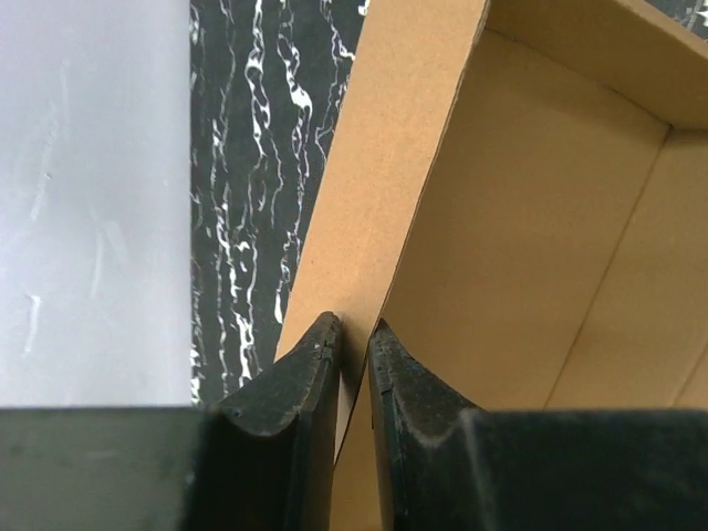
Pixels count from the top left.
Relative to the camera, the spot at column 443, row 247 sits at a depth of 7.7 in.
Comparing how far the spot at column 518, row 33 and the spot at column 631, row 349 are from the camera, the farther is the spot at column 631, row 349.
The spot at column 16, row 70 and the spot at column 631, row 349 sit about 21.4 in from each other.
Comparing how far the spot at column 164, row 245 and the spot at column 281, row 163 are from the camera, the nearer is the spot at column 281, row 163.
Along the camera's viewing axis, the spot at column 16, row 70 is 17.4 in out.
